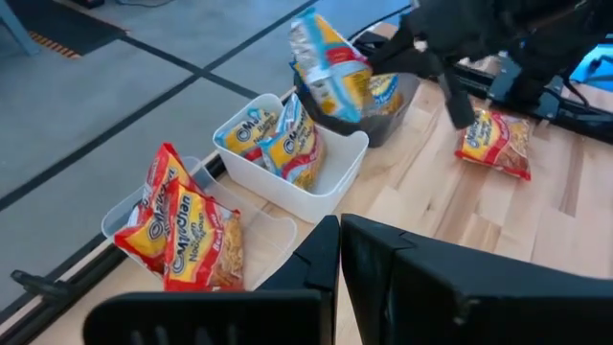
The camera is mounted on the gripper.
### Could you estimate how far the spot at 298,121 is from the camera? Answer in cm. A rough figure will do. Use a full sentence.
Along the camera's viewing axis, the spot at 298,121 is 43 centimeters out.

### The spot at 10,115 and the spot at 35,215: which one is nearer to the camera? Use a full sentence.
In the depth comparison of the spot at 10,115 and the spot at 35,215, the closer one is the spot at 35,215.

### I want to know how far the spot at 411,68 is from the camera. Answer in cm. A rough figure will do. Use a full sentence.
The distance from the camera to the spot at 411,68 is 32 centimeters.

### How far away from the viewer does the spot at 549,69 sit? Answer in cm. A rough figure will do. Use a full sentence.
Along the camera's viewing axis, the spot at 549,69 is 55 centimeters out.

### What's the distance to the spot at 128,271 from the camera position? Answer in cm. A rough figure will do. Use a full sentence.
The spot at 128,271 appears at a camera distance of 40 centimeters.

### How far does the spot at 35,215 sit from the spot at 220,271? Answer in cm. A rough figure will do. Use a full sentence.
Going straight from the spot at 220,271 to the spot at 35,215 covers 150 centimeters.

